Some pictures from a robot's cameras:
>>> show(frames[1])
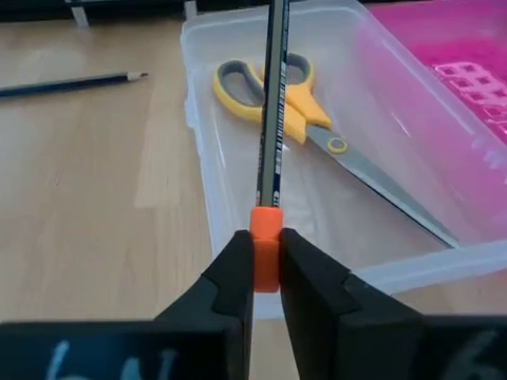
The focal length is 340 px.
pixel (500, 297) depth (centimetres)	14.9
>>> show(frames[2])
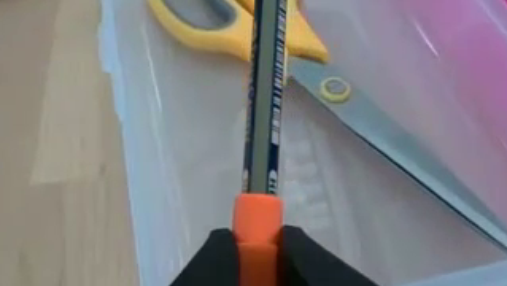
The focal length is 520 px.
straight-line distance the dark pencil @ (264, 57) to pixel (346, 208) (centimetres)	7.8
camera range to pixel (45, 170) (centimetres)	18.1
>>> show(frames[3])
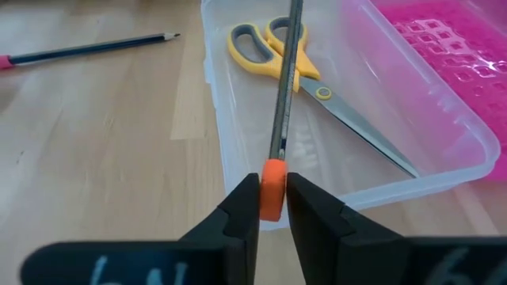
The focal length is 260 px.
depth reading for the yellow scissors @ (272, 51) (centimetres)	21.8
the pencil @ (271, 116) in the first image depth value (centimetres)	11.2
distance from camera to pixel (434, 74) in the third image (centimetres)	16.1
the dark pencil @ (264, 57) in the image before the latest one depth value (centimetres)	11.3
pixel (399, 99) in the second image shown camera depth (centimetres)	20.4
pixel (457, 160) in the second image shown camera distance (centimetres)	18.5
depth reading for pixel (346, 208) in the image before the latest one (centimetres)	17.3
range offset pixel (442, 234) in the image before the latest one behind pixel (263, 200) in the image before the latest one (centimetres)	6.4
